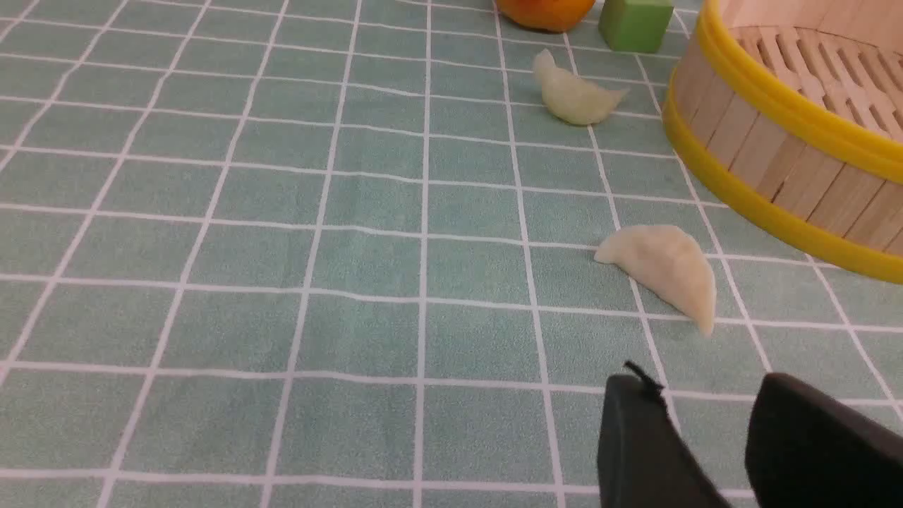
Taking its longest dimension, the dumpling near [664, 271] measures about 0.05 metres.
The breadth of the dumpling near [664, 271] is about 0.03 metres.
